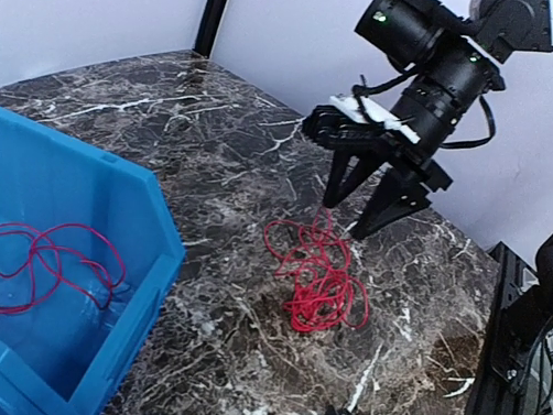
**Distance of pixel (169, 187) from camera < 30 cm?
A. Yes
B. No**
B

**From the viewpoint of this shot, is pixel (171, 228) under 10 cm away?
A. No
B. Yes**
A

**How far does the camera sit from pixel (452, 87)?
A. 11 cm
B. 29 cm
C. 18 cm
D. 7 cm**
B

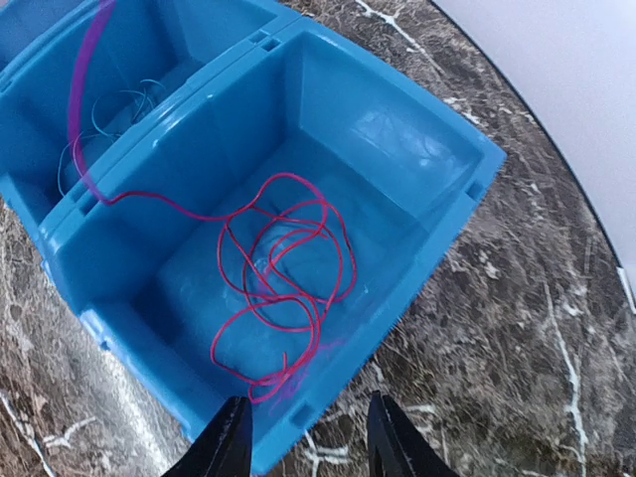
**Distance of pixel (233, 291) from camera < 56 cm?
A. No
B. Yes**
B

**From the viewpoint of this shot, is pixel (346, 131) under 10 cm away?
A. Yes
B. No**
B

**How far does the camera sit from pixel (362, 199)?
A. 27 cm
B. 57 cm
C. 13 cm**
A

